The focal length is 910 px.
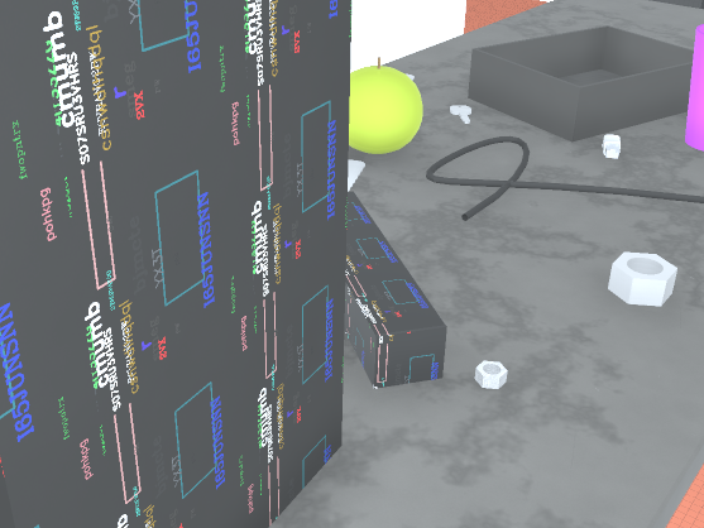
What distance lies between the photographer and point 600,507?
44.3 centimetres

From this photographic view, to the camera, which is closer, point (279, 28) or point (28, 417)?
point (28, 417)

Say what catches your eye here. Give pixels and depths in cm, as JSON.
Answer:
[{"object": "bin", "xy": [580, 67], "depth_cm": 107.8}, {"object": "nut", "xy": [491, 374], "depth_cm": 52.5}, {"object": "box", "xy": [387, 308], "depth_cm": 53.0}]

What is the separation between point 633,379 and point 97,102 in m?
0.39

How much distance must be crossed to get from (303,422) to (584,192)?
0.44 metres

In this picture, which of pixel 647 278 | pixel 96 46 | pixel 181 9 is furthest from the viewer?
pixel 647 278

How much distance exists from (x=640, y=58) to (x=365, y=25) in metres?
0.52

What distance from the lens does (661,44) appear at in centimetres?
102.0

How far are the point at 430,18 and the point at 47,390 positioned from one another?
1.42m

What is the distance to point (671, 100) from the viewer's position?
953 millimetres

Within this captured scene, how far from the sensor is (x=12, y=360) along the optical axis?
25.4 cm

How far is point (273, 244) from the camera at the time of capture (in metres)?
0.36

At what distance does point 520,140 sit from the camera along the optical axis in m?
0.87

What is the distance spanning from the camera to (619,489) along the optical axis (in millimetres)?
455

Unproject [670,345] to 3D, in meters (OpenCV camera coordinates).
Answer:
(0.202, 0.052, 0.572)

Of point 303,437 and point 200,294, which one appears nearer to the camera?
point 200,294

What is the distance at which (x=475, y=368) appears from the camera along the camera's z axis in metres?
0.53

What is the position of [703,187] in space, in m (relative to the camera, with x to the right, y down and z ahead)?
(0.310, -0.067, 0.796)
